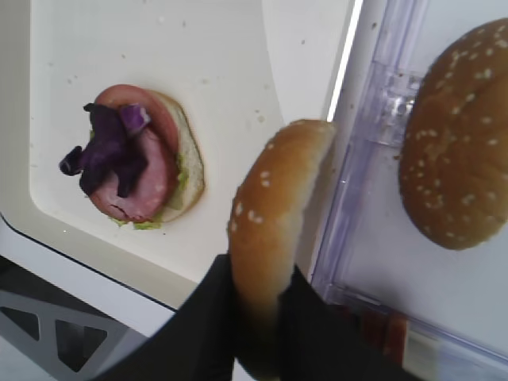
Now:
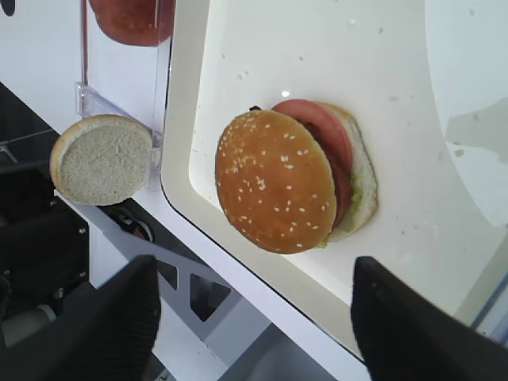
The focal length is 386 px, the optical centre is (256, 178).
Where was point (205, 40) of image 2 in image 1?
[31, 49]
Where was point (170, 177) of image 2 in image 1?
[6, 198]
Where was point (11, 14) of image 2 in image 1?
out of view
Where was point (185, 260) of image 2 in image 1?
[47, 306]
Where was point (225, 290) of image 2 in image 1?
[99, 333]
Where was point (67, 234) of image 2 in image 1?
out of view
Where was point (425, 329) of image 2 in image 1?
on the gripper
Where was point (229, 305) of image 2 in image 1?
[107, 349]
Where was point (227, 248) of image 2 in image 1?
[74, 260]
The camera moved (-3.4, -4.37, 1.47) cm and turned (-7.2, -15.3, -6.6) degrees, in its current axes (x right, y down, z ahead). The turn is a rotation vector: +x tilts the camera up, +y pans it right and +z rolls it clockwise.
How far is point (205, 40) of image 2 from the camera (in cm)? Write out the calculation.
Match in image 1: (31, 49)
Lens distortion: small
Without the rotation = (31, 49) rotated by (7.2, 15.3, 6.6) degrees = (163, -9)
Disparity in y = -9 - 40 = -49 px
Pixels from centre = -9 - 178 = -187 px
Depth = (focal length * move down - pixels from centre * move ahead) / disparity = (386 * (-4.37) - (-187) * 1.47) / (-49) = (-1686.82 - (-274.89)) / (-49) = -1411.93 / (-49) = 28.8 cm
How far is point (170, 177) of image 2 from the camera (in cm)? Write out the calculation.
Match in image 1: (6, 198)
Lens distortion: small
Without the rotation = (6, 198) rotated by (7.2, 15.3, 6.6) degrees = (134, 130)
Disparity in y = 130 - 177 = -47 px
Pixels from centre = 130 - 178 = -48 px
Depth = (focal length * move down - pixels from centre * move ahead) / disparity = (386 * (-4.37) - (-48) * 1.47) / (-47) = (-1686.82 - (-70.56)) / (-47) = -1616.26 / (-47) = 34.4 cm
